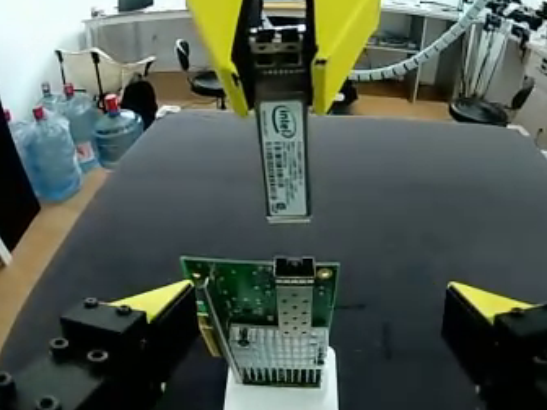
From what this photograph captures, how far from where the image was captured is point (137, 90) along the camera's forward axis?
1.862 m

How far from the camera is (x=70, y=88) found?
1.626 metres

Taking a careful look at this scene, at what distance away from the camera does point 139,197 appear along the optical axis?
16.15 inches

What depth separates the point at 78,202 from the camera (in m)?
1.567

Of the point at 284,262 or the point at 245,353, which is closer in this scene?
the point at 284,262

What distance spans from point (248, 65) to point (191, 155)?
0.394 meters

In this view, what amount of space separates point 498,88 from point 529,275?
209.0 cm

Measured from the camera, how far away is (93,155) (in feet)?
5.696

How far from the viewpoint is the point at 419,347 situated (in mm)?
248

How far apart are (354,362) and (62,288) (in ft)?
0.933

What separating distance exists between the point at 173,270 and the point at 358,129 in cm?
36.3

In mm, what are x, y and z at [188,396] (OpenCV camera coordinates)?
(-69, 147, 227)

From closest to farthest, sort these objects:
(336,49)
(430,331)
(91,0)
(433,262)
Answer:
1. (336,49)
2. (430,331)
3. (433,262)
4. (91,0)

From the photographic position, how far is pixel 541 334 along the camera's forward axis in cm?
5.6

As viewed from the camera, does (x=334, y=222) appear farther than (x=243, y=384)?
Yes

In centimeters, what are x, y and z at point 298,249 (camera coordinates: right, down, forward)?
(2.5, 4.5, 34.2)

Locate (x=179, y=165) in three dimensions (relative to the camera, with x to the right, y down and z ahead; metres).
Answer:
(-0.131, -0.053, 0.463)

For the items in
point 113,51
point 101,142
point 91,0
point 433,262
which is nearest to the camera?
point 433,262

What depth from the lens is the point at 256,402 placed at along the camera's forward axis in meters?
0.219

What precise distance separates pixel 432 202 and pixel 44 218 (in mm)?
1748

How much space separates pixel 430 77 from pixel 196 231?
2.805 meters

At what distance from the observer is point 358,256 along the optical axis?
0.332 metres
